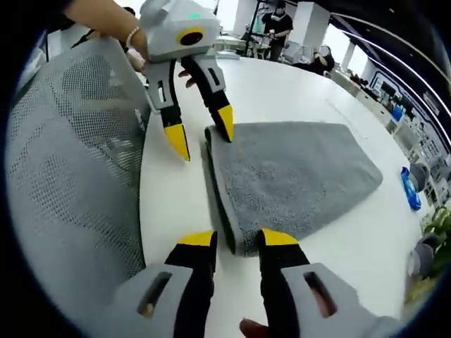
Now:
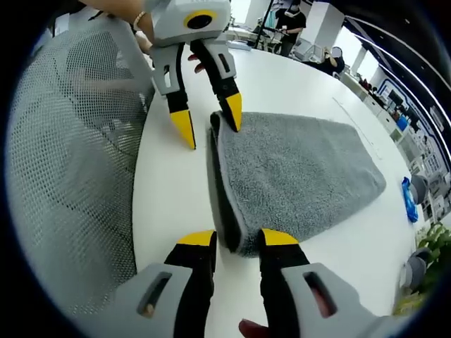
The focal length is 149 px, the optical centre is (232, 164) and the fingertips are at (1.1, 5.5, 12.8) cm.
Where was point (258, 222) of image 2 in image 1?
[257, 224]
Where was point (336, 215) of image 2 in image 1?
[333, 211]
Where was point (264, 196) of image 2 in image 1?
[260, 201]
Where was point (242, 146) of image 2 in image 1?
[236, 157]
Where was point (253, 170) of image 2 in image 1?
[247, 178]
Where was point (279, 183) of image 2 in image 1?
[273, 188]
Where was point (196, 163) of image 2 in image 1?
[194, 175]
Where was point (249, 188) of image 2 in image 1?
[245, 194]
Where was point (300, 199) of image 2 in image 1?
[295, 201]
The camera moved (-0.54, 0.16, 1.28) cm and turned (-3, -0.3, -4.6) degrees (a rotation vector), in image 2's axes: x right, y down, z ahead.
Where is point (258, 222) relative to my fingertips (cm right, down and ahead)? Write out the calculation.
Same point in image 1: (257, 224)
Lens distortion: small
Corrected for the turn = (257, 224) rotated by (3, 0.3, 4.6) degrees = (253, 217)
Parallax in x = 253 − 258 = -5 px, too small to triangulate
Depth ≈ 12.7 cm
Right of the camera ≈ 2.3 cm
Down from the camera ≈ 5.3 cm
From the fingertips = (right, down, depth) − fingertips = (2.3, 5.3, 12.7) − (1.1, 5.5, 12.8) = (1.2, -0.2, -0.1) cm
Between the fingers? yes
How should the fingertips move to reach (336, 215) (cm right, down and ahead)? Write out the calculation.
Same point in image 1: (333, 211)
Lens distortion: too large to triangulate
Depth ≈ 13.9 cm
Right of the camera ≈ 12.4 cm
Down from the camera ≈ 6.1 cm
From the fingertips = (right, down, depth) − fingertips = (12.4, 6.1, 13.9) − (1.1, 5.5, 12.8) = (11.3, 0.6, 1.1) cm
Between the fingers? no
